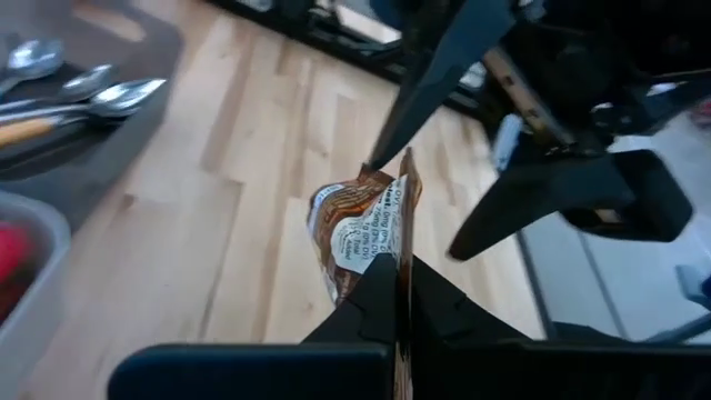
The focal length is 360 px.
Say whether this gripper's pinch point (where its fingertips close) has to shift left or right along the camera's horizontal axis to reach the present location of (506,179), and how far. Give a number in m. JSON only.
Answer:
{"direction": "right", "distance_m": 0.066}

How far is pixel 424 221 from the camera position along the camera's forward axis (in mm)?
433

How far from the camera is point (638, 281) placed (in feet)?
7.22

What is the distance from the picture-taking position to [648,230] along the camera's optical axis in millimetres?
169

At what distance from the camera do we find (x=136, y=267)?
26.3 centimetres

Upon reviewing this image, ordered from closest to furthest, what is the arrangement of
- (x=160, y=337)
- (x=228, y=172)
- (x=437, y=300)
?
(x=437, y=300) < (x=160, y=337) < (x=228, y=172)

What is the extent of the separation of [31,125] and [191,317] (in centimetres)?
17.9

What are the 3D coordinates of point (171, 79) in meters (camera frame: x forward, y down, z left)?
(0.323, -0.112, 0.169)

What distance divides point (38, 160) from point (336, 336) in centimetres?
32.3

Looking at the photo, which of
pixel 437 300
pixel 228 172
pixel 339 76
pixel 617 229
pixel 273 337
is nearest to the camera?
pixel 437 300

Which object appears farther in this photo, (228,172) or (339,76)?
(339,76)

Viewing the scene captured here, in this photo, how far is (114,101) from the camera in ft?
0.99

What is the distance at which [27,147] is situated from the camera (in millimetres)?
266

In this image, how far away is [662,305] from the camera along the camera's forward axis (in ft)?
7.06

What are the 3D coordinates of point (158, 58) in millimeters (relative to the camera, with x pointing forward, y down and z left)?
(316, -129, 178)

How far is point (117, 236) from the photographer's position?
0.27 m

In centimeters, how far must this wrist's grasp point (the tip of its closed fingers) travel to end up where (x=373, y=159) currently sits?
5.1

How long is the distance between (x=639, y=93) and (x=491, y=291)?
303 mm

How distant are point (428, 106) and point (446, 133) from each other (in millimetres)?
448

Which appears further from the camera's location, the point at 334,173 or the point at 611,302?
the point at 611,302

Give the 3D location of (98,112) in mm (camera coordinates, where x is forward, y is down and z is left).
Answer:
(293, -75, 214)

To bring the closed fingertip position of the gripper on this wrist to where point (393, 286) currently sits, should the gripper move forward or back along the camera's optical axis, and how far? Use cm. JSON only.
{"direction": "back", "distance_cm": 2.6}

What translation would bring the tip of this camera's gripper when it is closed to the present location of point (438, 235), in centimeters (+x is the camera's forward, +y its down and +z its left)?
(32.1, 1.9, -8.5)

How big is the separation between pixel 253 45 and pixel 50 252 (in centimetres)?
37.8

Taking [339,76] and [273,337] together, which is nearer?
[273,337]

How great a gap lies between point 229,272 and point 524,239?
1.311 ft

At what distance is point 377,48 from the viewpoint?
1.825 ft
